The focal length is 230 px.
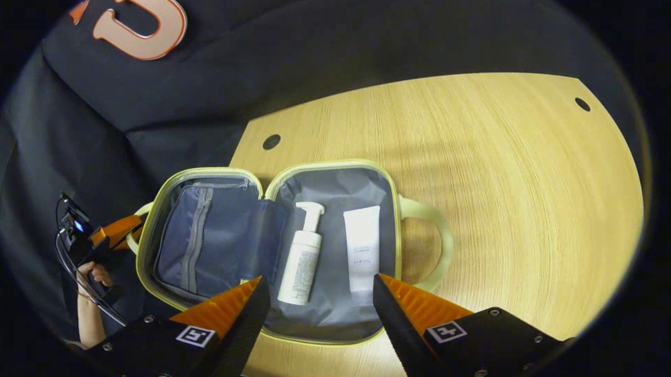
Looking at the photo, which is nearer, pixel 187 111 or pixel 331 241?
pixel 331 241

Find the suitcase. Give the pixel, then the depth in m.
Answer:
(302, 319), 0.269 m

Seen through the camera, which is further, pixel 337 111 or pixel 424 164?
pixel 337 111

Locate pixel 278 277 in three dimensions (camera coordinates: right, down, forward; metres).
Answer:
(-0.085, 0.157, 0.307)

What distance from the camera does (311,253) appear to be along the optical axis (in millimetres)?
302

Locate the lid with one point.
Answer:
[202,245]

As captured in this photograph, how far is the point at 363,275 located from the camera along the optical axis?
264 mm

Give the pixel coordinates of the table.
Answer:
(514, 193)

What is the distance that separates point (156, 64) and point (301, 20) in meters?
0.371

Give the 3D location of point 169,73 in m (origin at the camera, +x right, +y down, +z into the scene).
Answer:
(-0.404, -0.328, 0.360)

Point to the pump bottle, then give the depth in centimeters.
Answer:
[300,263], 29.1 centimeters

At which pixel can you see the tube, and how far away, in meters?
(362, 247), 0.290 meters

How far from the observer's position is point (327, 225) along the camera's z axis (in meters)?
0.340

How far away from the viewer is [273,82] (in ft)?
1.544

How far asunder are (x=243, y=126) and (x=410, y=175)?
0.517 meters

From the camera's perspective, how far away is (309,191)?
376mm

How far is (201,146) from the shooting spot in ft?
2.022

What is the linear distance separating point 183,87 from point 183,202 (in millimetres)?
346

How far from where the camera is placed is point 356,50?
38.8cm

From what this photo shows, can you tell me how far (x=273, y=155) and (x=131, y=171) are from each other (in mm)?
588

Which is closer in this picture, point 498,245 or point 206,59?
point 498,245

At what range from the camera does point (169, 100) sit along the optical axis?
433mm
